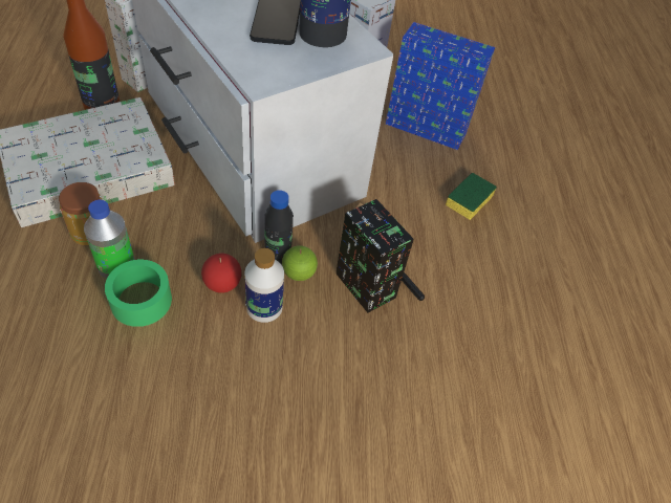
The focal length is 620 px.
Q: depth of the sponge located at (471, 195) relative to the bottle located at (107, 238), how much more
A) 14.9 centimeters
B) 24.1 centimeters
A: B
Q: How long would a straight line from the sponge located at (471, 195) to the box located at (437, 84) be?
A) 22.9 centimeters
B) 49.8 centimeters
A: A
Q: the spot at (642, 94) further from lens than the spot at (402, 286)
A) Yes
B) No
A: A
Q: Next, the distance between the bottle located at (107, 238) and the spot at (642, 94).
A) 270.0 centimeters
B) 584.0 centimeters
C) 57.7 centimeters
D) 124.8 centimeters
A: D
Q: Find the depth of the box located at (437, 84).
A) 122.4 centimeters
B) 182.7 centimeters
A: A
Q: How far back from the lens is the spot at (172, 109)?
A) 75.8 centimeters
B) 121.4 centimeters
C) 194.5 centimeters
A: B
